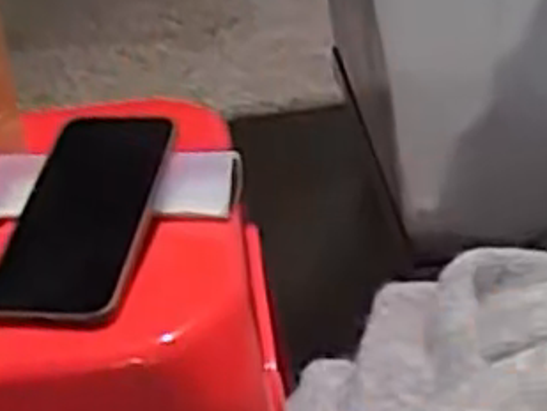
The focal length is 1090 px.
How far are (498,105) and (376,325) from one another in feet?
1.38

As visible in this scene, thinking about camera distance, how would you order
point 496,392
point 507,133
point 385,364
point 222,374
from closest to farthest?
point 222,374, point 496,392, point 385,364, point 507,133

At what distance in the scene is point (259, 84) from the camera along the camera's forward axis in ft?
5.89

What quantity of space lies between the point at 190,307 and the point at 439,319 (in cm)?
20.7

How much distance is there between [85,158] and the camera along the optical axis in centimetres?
64.6

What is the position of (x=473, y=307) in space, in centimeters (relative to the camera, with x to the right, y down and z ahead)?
(12.8, 6.5, 69.7)

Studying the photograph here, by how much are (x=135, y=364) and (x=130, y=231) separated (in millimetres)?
106

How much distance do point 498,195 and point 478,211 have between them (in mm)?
30

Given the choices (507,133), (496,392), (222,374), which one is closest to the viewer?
(222,374)

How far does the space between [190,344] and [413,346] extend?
0.662 ft

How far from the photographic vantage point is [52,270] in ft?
2.01

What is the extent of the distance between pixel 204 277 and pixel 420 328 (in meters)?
0.18

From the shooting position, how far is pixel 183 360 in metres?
0.54

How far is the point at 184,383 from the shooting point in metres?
0.55

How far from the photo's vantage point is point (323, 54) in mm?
1707

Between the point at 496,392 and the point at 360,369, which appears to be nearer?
the point at 496,392

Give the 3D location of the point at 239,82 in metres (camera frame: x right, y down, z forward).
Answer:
(-0.056, -0.204, 1.810)

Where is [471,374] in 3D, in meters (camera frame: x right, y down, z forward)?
(0.114, 0.098, 0.631)

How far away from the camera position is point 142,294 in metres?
0.57

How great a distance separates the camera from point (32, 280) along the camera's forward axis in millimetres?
611

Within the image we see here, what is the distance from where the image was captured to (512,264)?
73.9 centimetres

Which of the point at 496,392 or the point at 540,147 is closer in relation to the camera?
the point at 496,392
